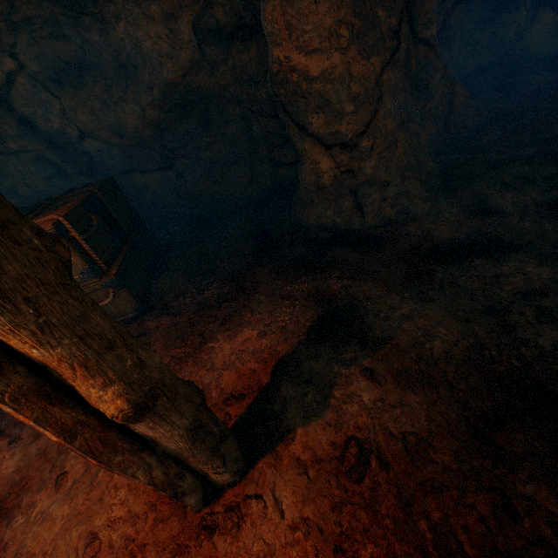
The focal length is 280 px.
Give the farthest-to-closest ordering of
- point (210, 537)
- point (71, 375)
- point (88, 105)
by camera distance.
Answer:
point (88, 105), point (210, 537), point (71, 375)

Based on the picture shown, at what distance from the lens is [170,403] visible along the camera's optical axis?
158cm

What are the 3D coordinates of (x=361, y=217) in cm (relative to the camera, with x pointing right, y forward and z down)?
(125, 423, -93)

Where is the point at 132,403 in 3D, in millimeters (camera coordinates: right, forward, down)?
(-688, 1306, 581)

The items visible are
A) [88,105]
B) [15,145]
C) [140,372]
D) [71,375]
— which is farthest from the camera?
[15,145]

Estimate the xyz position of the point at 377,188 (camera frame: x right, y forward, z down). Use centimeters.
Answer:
(144, 410, -133)

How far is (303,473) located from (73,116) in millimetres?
7609

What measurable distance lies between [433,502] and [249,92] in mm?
5964

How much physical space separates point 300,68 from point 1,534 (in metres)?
5.64

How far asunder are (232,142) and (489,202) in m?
4.87

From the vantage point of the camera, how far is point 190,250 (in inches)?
217

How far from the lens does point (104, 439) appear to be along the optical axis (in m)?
1.47

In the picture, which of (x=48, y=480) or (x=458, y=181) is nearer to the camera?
(x=48, y=480)

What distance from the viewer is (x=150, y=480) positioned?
1.70 meters

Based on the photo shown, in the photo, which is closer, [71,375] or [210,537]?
[71,375]

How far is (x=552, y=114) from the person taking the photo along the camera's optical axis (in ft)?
16.8

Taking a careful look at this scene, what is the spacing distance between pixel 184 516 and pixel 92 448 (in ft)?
3.74

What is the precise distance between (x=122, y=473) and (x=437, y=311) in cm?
287

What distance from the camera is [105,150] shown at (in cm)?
658

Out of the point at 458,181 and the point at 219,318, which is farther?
the point at 458,181

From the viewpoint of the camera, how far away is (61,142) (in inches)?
266

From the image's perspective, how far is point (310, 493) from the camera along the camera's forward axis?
1.98 m

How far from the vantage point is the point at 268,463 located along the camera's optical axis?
2.24m
